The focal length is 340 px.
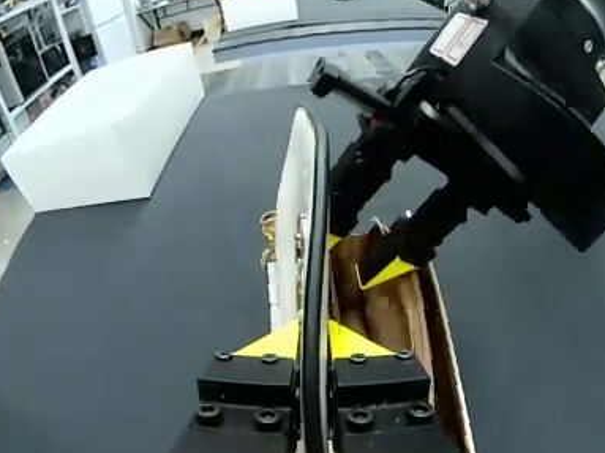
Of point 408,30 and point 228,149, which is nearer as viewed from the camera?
point 228,149

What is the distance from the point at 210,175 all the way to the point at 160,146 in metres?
0.121

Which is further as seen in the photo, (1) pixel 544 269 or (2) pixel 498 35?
(1) pixel 544 269

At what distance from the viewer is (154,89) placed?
1.682 ft

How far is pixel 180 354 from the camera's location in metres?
0.317

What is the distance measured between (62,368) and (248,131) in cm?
50.5

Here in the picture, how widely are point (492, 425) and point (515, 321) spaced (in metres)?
0.116

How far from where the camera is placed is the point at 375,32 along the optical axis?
105.7 centimetres

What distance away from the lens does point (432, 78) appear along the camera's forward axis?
131 mm

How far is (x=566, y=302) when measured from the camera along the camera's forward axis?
0.286 metres

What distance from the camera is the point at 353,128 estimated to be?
56.7 centimetres

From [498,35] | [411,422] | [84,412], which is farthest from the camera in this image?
[84,412]

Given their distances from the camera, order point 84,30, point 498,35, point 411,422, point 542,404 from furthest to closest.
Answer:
point 84,30 → point 542,404 → point 498,35 → point 411,422

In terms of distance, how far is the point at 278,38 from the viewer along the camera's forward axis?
1.088 meters

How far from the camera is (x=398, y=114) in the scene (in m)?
0.133

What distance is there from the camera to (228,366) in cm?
8.5

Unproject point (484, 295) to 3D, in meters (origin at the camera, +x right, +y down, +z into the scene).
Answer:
(0.195, 0.078, 0.318)

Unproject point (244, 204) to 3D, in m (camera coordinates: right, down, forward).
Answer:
(-0.082, -0.031, 0.467)

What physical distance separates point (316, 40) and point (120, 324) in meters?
1.100

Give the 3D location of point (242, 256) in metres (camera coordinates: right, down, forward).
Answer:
(-0.073, 0.037, 0.401)

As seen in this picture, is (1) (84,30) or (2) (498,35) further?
(1) (84,30)

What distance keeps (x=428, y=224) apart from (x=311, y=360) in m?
0.111

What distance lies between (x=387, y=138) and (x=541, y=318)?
0.964ft
